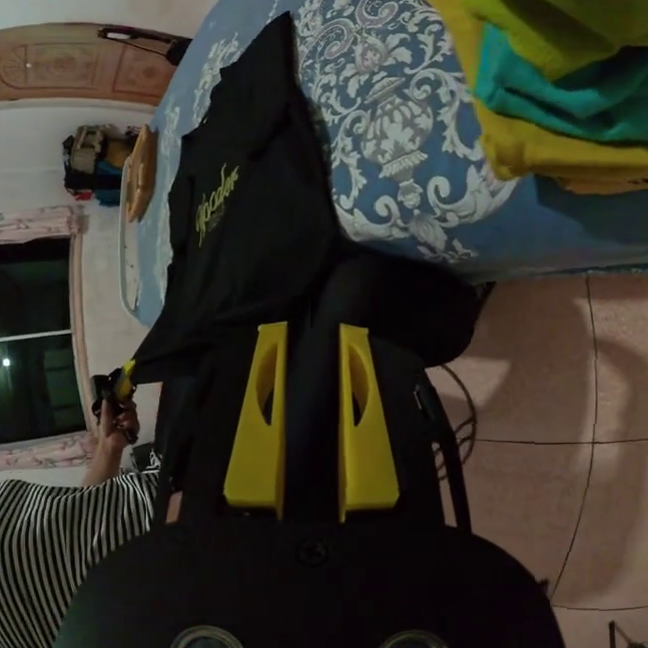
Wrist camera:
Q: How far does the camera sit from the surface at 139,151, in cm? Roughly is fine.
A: 98cm
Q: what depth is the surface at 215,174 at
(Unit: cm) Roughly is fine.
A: 49cm
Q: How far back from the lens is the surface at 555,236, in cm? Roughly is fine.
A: 17cm
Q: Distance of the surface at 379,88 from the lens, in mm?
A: 225mm
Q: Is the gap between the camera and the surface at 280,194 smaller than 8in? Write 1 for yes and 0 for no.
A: 0
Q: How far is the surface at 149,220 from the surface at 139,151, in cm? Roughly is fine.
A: 35cm
